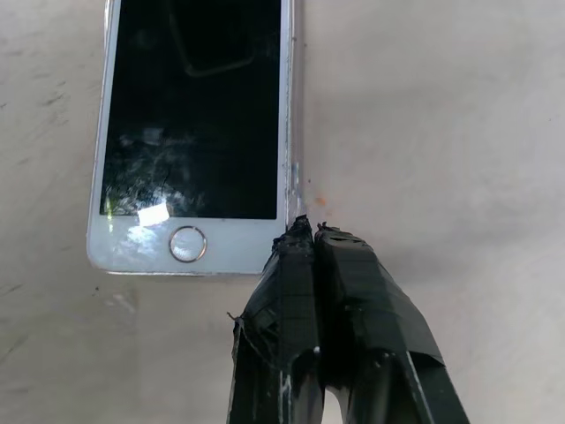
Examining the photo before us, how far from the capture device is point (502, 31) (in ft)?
0.395

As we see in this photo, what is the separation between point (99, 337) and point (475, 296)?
0.123 meters

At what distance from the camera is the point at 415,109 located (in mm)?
118

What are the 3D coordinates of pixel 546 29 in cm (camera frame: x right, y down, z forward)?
(9.4, -6.4, 12.1)

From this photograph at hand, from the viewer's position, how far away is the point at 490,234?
0.115 meters

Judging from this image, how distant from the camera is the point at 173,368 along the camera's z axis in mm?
110

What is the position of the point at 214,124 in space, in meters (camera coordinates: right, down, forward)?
(-0.019, -0.026, 0.105)

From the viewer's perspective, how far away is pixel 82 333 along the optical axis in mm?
111

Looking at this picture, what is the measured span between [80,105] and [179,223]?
56 mm

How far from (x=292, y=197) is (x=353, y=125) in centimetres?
3.2

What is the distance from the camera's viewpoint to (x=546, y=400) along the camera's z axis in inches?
4.37

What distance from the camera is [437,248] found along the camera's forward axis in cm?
11.4

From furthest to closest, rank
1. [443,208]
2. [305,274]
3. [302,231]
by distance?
[443,208]
[302,231]
[305,274]

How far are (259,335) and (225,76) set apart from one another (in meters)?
0.079

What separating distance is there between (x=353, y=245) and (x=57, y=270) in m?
0.095

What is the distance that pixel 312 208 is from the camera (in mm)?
114

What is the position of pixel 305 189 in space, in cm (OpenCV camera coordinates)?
(0.9, -0.7, 11.4)

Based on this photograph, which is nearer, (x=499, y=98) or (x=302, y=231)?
(x=302, y=231)

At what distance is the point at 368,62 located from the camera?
0.386 feet

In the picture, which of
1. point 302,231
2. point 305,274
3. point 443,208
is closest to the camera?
point 305,274

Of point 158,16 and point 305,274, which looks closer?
point 305,274

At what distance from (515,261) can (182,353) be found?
4.45 inches
